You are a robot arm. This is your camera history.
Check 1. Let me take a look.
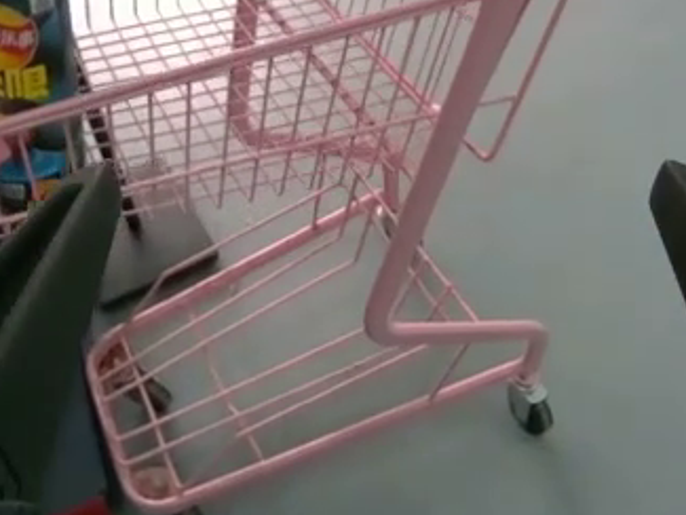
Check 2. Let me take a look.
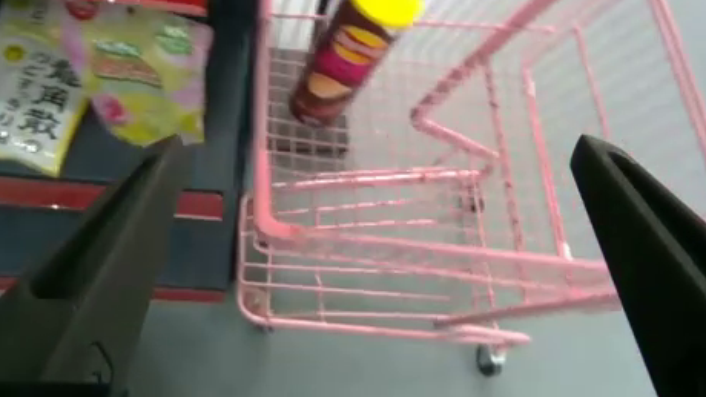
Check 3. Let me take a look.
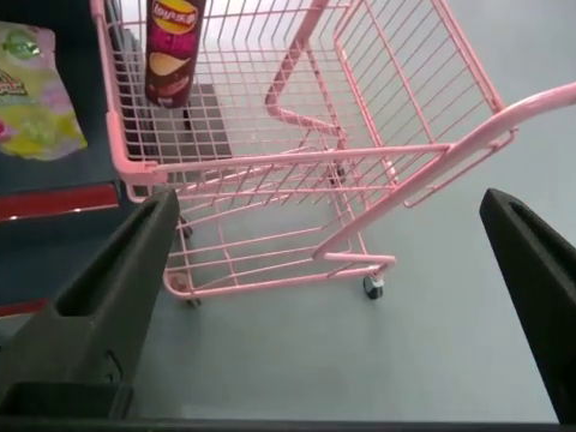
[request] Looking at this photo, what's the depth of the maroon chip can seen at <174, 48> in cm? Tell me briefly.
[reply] Roughly 49.3 cm from the viewpoint.
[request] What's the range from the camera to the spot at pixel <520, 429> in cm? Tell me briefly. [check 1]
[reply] It's about 108.9 cm away.
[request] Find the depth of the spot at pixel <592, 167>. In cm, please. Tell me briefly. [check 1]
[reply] The depth is 144.2 cm.
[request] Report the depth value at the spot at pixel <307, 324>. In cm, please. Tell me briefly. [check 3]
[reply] That's 112.0 cm.
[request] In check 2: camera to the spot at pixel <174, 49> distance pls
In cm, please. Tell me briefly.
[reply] Looks like 51.0 cm.
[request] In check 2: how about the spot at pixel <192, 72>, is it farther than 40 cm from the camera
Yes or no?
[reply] Yes
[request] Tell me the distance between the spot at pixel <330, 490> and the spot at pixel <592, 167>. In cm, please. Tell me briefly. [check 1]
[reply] Best guess: 85.2 cm.
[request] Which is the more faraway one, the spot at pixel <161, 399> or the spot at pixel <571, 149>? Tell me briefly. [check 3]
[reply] The spot at pixel <571, 149> is the more distant one.
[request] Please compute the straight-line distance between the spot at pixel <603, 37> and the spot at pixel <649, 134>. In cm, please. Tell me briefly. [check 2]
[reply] The distance is about 35.6 cm.
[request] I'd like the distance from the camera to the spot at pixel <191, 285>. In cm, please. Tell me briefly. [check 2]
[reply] Maybe 98.9 cm.
